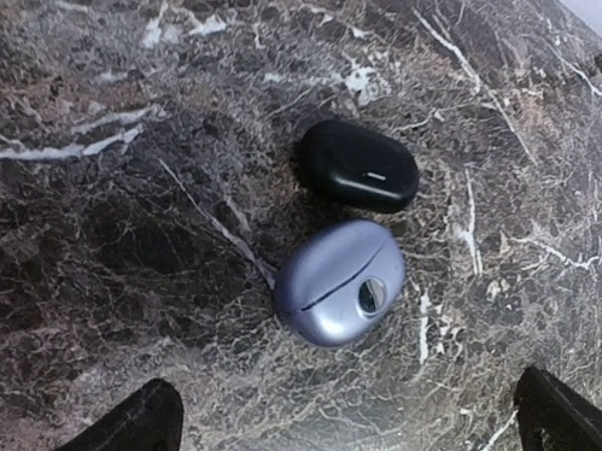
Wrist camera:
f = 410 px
range to the matte lavender case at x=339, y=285 from gripper tips = 2.8 inches.
